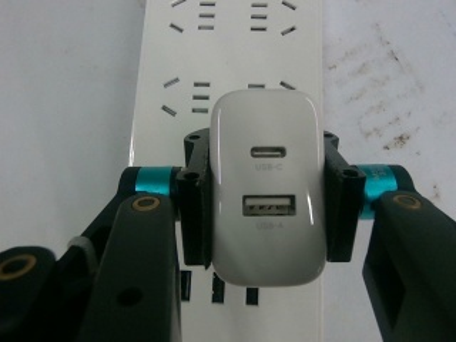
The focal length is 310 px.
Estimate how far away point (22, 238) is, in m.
0.16
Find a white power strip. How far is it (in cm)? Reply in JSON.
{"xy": [224, 46], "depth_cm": 14.6}
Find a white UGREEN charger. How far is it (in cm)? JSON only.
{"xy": [265, 121], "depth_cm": 9.4}
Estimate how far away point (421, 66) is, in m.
0.17
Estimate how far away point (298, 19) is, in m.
0.15
